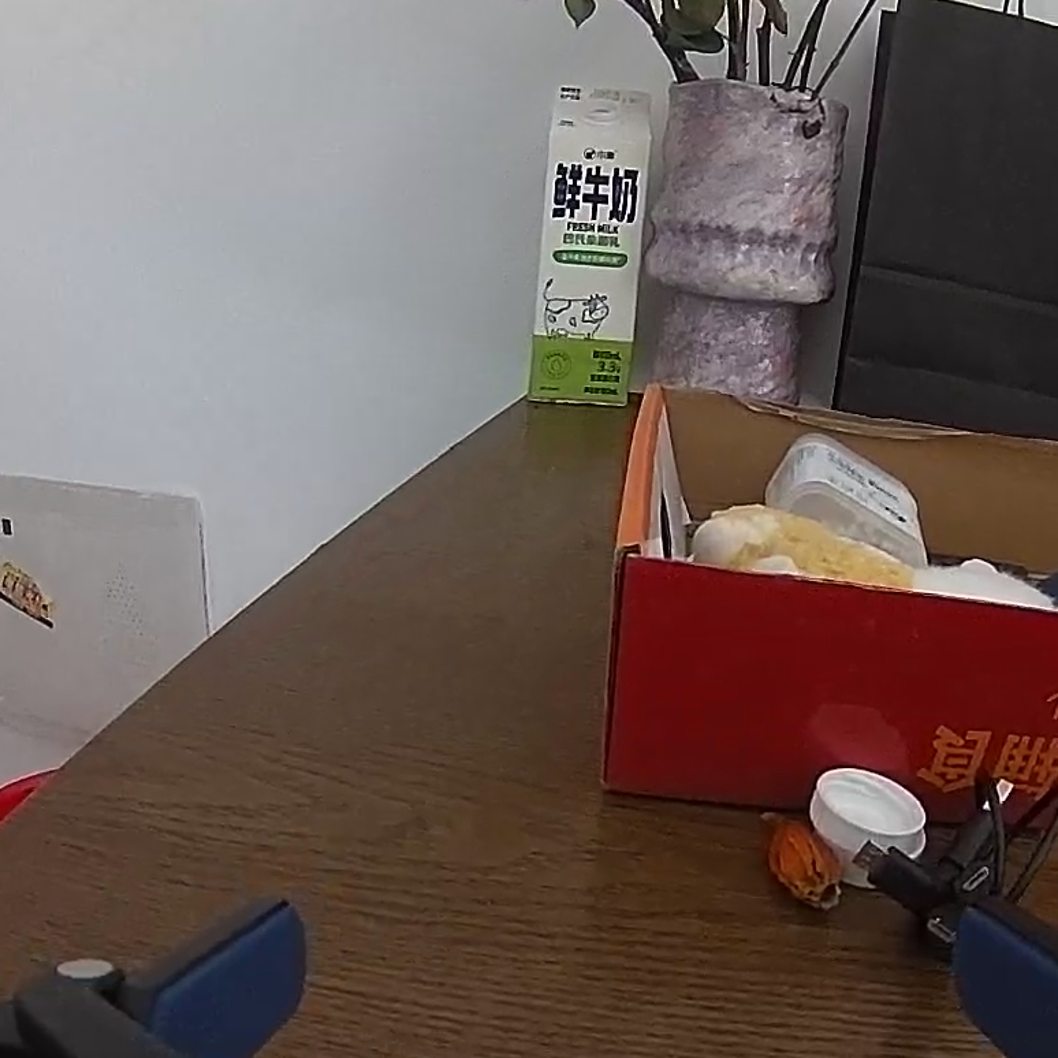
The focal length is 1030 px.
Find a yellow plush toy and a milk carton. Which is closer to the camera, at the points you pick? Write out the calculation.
Yellow plush toy: pixel (749, 539), depth ~ 33.8 cm
Milk carton: pixel (598, 131), depth ~ 65.2 cm
Compare the depths: 33.8 < 65.2
Answer: yellow plush toy
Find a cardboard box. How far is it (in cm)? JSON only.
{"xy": [742, 681], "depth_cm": 26.6}
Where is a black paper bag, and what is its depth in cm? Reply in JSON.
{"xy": [1046, 205], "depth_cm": 60.4}
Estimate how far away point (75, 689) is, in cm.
106.9
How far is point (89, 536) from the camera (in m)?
0.979
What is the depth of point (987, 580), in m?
0.335
